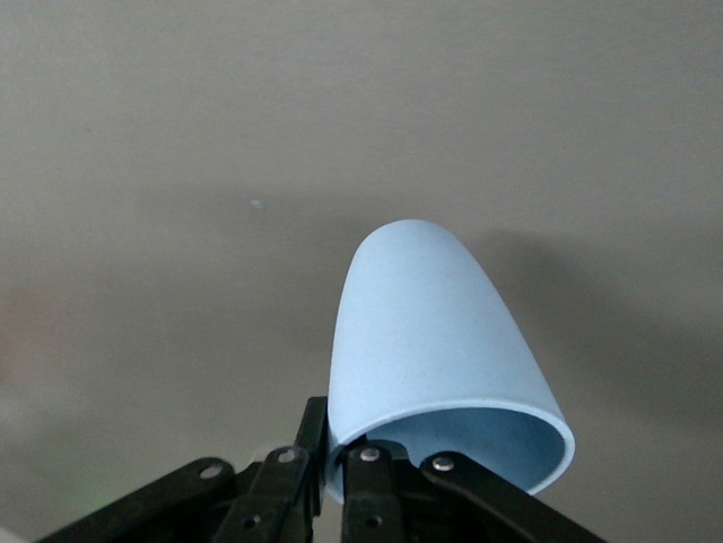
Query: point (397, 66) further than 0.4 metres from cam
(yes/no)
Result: No
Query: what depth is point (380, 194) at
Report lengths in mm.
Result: About 301 millimetres
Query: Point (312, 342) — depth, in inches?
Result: About 14.6 inches
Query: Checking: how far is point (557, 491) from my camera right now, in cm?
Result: About 31.9 centimetres
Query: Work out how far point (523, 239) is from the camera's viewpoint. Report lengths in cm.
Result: About 27.2 centimetres
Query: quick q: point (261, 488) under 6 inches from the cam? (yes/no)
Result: Yes
